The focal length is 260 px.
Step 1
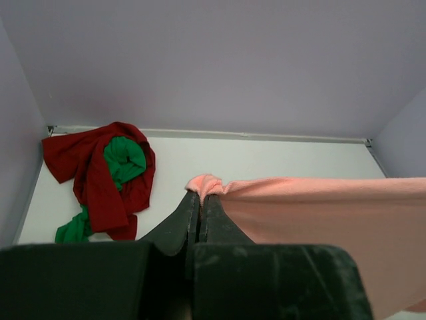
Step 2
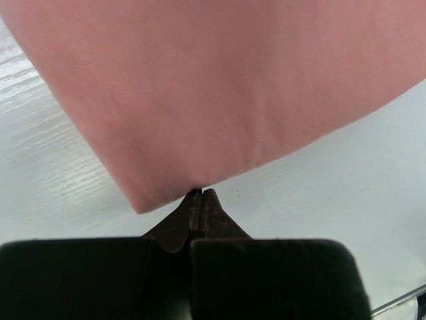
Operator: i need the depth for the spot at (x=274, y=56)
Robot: 12.9 cm from the camera.
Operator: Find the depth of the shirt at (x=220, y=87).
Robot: I'd estimate 12.9 cm.
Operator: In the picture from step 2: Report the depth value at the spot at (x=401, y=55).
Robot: Maybe 13.8 cm.
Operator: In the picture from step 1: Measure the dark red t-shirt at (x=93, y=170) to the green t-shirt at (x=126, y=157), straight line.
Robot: It's about 8.5 cm.
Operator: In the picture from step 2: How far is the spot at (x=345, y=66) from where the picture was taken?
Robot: About 13.7 cm.
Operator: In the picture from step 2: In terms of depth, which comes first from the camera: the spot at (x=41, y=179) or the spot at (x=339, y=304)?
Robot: The spot at (x=339, y=304) is the nearer one.
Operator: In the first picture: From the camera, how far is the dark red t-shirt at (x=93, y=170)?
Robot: Approximately 61.9 cm.
